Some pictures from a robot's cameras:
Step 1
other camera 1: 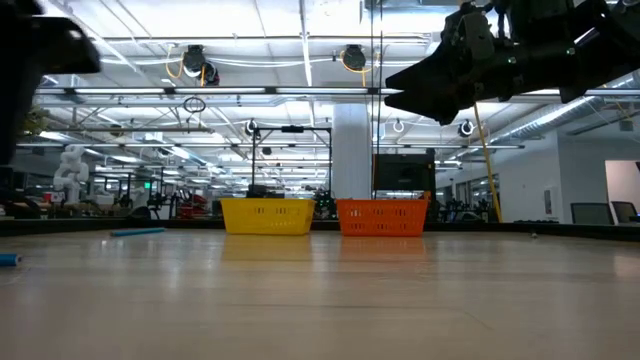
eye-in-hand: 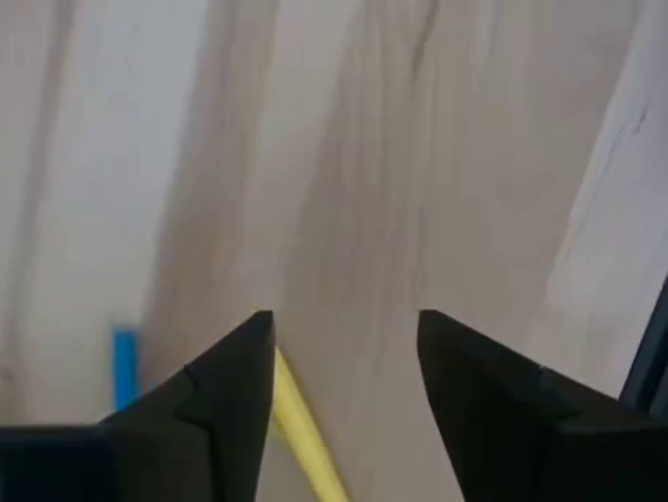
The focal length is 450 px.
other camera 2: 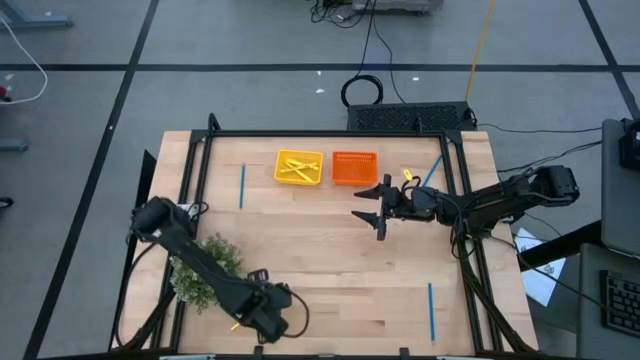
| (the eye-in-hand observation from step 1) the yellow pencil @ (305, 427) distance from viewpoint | 16.4cm |
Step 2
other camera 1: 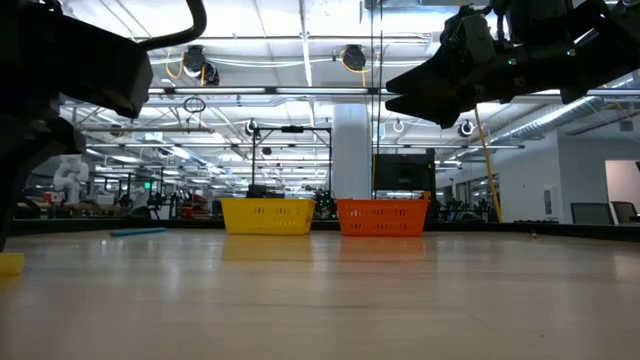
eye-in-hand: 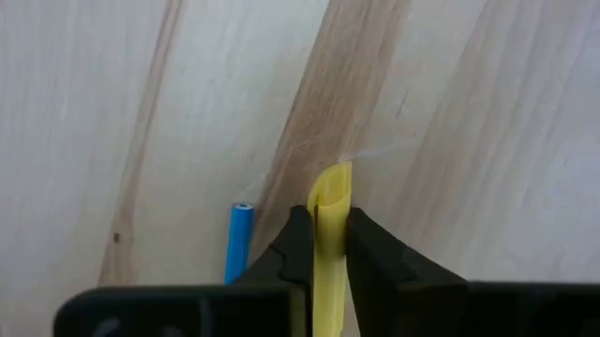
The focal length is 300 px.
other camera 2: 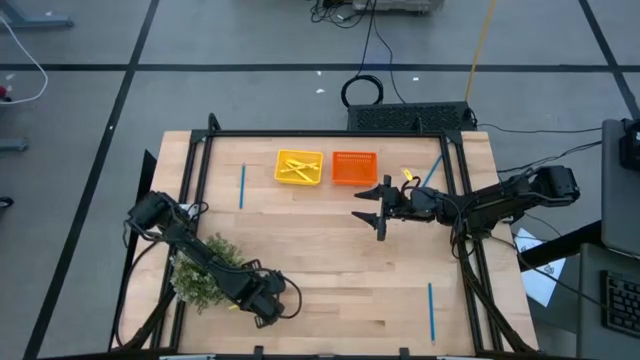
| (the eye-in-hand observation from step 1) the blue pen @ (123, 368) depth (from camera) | 15.3cm |
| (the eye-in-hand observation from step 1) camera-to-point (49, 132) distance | 14.3cm |
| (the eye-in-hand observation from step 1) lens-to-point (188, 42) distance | 14.3cm |
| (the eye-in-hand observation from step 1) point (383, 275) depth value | 16.2cm |
